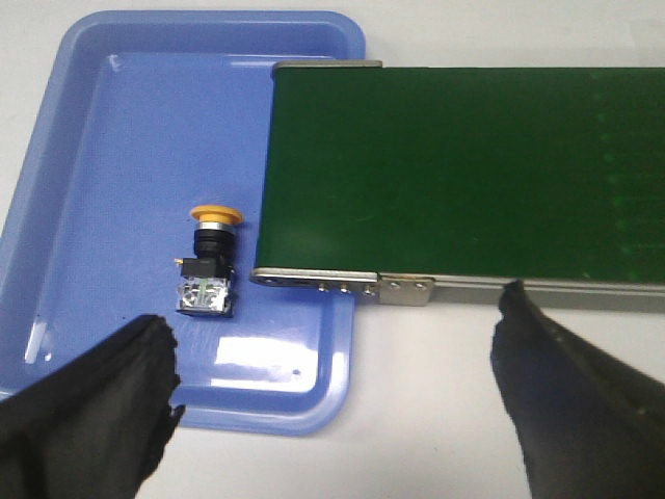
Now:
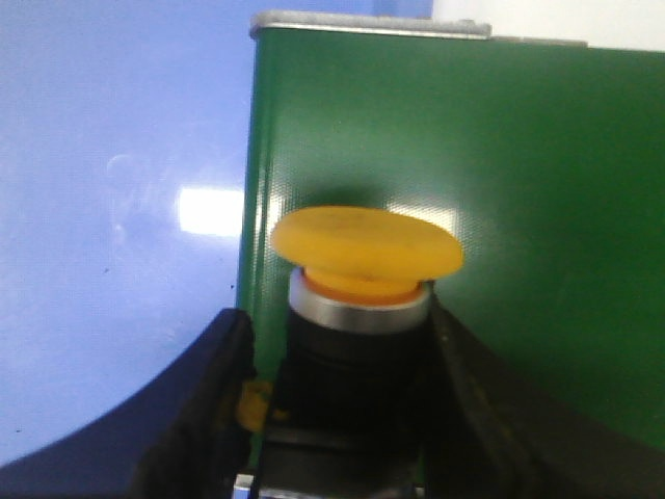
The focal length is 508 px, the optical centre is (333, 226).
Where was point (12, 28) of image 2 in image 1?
[150, 100]
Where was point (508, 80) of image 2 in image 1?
[392, 85]
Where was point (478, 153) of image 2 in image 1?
[379, 115]
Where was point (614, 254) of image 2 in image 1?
[449, 155]
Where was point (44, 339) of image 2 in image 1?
[144, 257]
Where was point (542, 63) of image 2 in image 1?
[407, 78]
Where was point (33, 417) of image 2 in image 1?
[131, 304]
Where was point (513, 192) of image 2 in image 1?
[397, 131]
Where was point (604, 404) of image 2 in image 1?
[450, 226]
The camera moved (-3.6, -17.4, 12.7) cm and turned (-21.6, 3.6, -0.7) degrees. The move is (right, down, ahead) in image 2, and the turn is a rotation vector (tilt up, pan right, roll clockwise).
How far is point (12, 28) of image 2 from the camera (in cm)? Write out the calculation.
Same point in image 1: (150, 100)
Lens distortion: small
Without the rotation = (150, 100) rotated by (21.6, -3.6, 0.7) degrees = (75, -148)
Parallax in y = -148 - 28 = -176 px
Pixels from centre = -148 - 226 = -374 px
Depth = (focal length × move down - pixels from centre × move ahead) / parallax = (508 × (-17.4) - (-374) × 12.7) / (-176) = (-8839.2 - (-4749.8)) / (-176) = -4089.4 / (-176) = 23.2 cm
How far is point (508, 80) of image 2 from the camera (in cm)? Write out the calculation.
Same point in image 1: (392, 85)
Lens distortion: small
Without the rotation = (392, 85) rotated by (21.6, -3.6, 0.7) degrees = (372, -156)
Parallax in y = -156 - 80 = -236 px
Pixels from centre = -156 - 226 = -382 px
Depth = (focal length × move down - pixels from centre × move ahead) / parallax = (508 × (-17.4) - (-382) × 12.7) / (-236) = (-8839.2 - (-4851.4)) / (-236) = -3987.8 / (-236) = 16.9 cm
